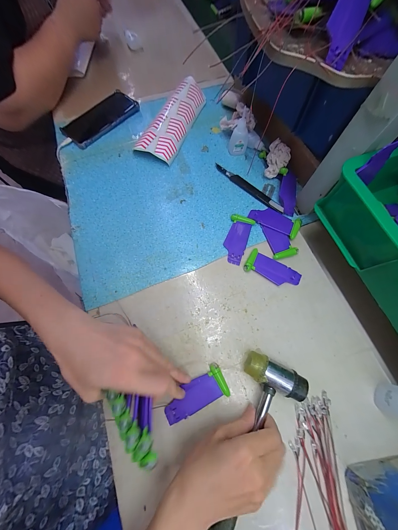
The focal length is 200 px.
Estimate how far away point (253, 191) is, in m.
0.388
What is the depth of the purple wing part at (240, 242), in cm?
35.4
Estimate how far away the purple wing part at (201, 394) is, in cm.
27.4
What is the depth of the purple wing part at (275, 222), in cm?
36.5
